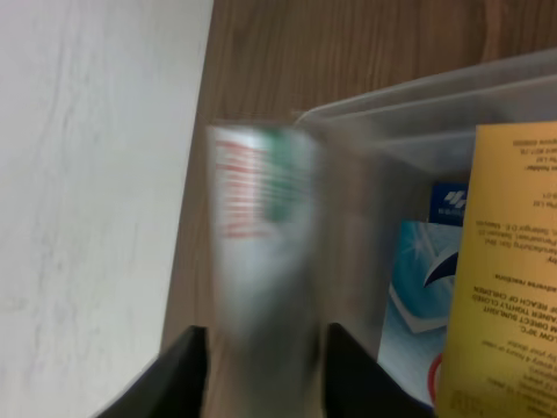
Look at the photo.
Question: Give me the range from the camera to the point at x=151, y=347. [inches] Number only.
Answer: 17.6

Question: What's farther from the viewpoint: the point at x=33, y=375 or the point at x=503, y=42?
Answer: point at x=33, y=375

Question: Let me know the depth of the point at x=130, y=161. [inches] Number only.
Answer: 16.1

